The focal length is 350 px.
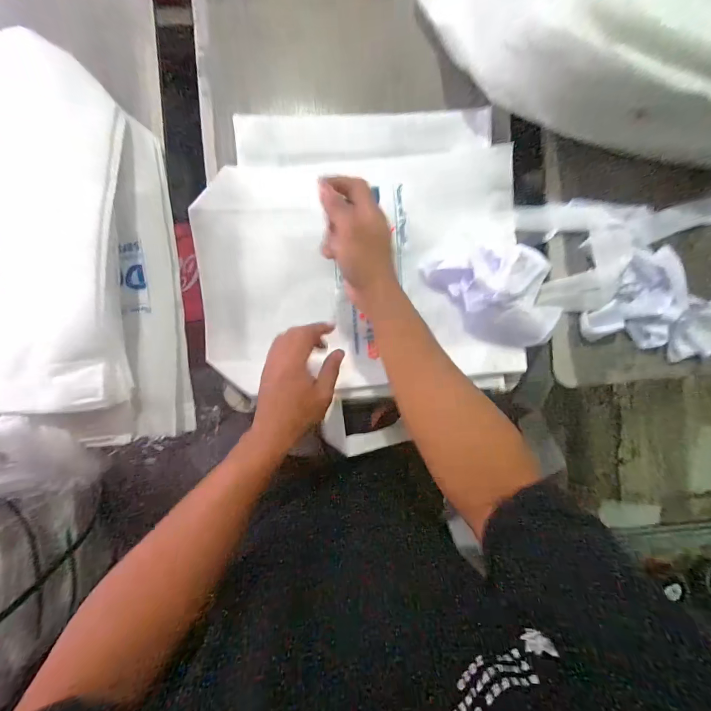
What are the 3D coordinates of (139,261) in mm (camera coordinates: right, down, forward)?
(-275, -119, 443)

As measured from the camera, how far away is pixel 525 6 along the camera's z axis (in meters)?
0.374

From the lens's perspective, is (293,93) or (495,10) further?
(293,93)

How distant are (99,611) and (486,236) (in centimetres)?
52.0

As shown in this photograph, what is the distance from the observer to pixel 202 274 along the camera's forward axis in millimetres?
435

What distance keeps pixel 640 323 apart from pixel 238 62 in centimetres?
65.1

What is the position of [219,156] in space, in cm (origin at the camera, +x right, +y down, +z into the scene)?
(-17.8, -26.0, 45.5)

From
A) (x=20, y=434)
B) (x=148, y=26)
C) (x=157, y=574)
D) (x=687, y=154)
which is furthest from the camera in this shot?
(x=687, y=154)

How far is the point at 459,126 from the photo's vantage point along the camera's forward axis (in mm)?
451

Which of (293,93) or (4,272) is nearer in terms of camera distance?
(4,272)

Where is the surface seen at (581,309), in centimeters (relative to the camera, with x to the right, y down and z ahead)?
(30.9, -6.3, 47.7)

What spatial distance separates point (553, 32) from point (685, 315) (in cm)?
38.6

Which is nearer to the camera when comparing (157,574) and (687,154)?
(157,574)

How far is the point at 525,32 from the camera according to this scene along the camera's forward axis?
1.251 feet

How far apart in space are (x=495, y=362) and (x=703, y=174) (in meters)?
0.395

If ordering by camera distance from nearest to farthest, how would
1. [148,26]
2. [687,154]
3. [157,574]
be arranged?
[157,574] < [148,26] < [687,154]

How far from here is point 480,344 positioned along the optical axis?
0.465 m

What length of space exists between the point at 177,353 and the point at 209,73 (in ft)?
1.193

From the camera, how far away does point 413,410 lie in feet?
1.064

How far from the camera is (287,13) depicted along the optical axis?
1.536 ft

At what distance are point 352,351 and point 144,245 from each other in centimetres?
29.6

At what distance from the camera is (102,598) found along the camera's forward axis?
10.26 inches

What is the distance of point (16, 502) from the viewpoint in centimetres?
82.0
